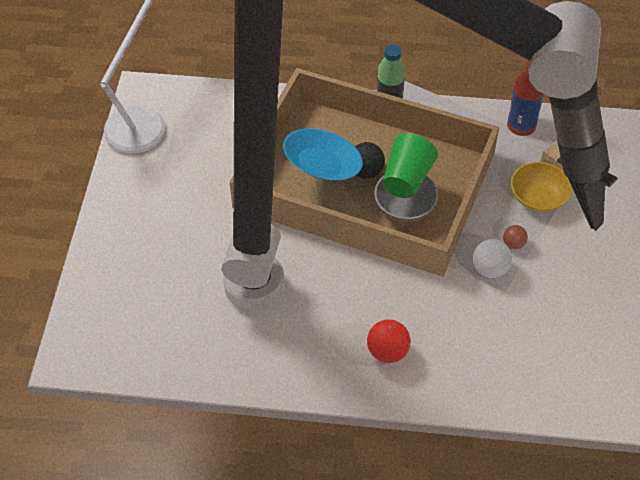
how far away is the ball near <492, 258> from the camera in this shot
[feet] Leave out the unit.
6.0

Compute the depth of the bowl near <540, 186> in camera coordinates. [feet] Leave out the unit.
6.5

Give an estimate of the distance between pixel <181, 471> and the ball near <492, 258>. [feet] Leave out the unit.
3.3

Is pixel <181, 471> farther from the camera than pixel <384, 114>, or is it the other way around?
pixel <181, 471>

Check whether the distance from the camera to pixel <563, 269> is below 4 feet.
no

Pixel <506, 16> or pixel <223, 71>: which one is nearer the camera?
pixel <506, 16>

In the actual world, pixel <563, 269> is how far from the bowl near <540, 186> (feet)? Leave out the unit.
0.6

